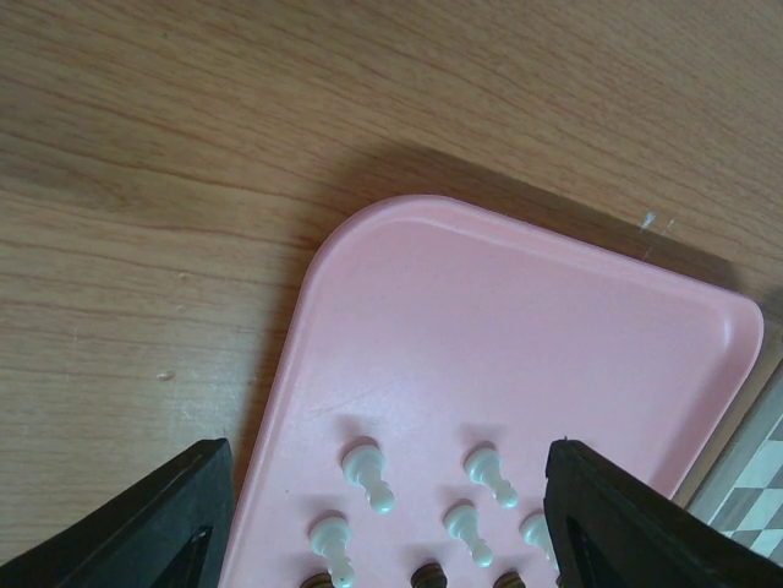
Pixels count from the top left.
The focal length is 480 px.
(1) Estimate the distance from the camera to the white pawn @ (362, 464).
Solution: Roughly 16.7 centimeters from the viewpoint.
(2) Lateral offset direction of the pink tray @ (455, 327) relative to the TCP: left or right?
Solution: That's right.
(3) Sideways, where's the white pawn @ (362, 464) compared to the fingertips?
Solution: About 1.0 centimeters to the left.
